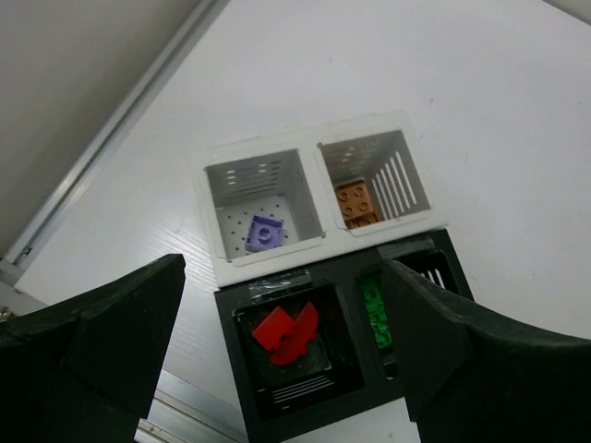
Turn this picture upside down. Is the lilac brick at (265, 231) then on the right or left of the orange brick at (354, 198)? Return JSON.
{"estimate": "right"}
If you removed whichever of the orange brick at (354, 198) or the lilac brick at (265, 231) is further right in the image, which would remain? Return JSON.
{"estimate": "the lilac brick"}
